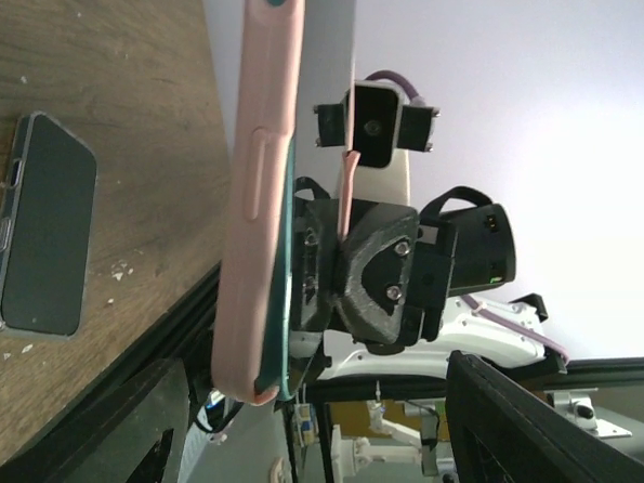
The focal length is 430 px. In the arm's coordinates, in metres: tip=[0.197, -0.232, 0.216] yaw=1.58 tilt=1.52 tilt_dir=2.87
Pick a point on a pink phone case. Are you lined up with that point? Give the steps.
Pink phone case: at (272, 36)
Spot straight below the gripper: (265, 386)
Offset right in the image: about -0.064 m
Offset up in the image: about 0.036 m
Image right, in the arm's axes = (cos(yaw), sin(yaw)) = (cos(1.58), sin(1.58)) = (-0.009, 1.000)
Image up, in the arm's axes = (-sin(yaw), cos(yaw)) = (-1.000, -0.009)
Move = offset right * image right + offset up * image up = -0.064 * (-0.009, 1.000) + 0.036 * (-1.000, -0.009) = (-0.035, -0.064) m
New position = tip + move = (0.197, -0.232) + (-0.035, -0.064) = (0.162, -0.296) m
Length of the move = sqrt((-0.035)^2 + (-0.064)^2) = 0.073 m
Lined up (within 0.02 m)? 0.073 >= 0.02, so no
